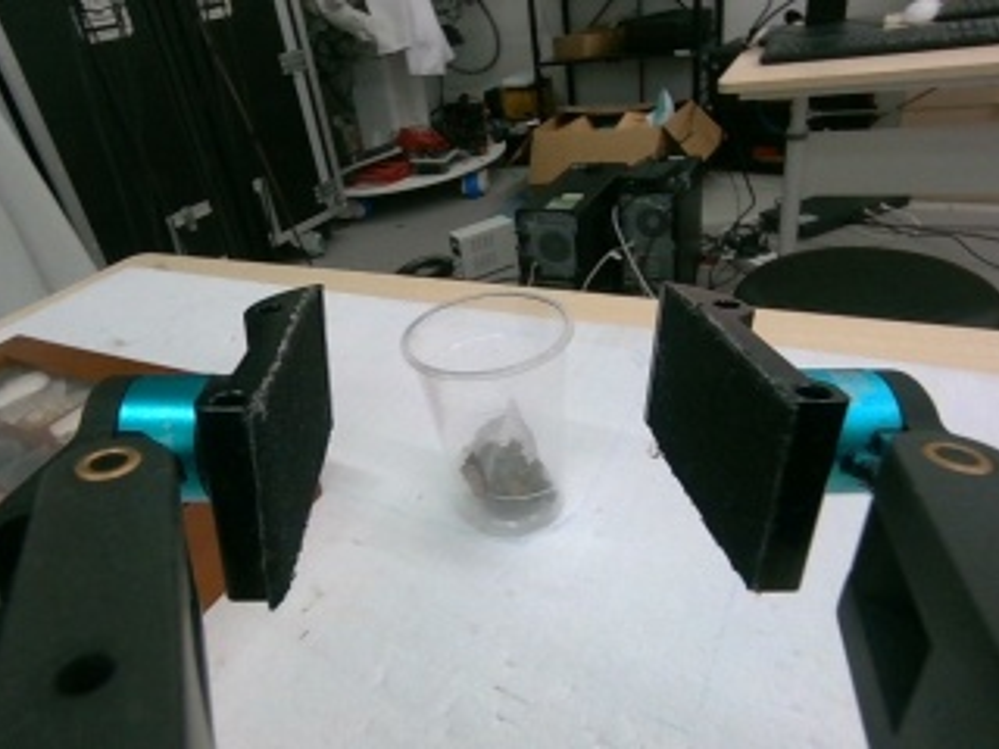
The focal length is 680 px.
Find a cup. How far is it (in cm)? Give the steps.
Location: (485, 341)
Opposite edges: (488, 294), (488, 528)
Apparent span = 528 − 294 = 234 px
Real span ≈ 10.6 cm
Distance = focal length × real span ÷ apparent span = 680 × 10.6 ÷ 234 = 30.8 cm
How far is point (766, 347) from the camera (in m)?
0.09
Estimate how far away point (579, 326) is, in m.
0.46
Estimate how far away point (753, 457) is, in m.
0.08
